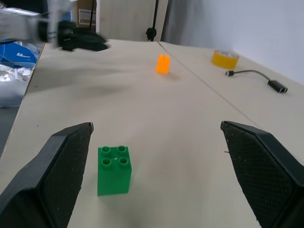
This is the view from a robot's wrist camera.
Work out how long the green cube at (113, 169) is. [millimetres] 47 millimetres
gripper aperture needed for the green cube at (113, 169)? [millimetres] 31 millimetres
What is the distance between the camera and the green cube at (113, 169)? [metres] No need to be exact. 0.17 metres
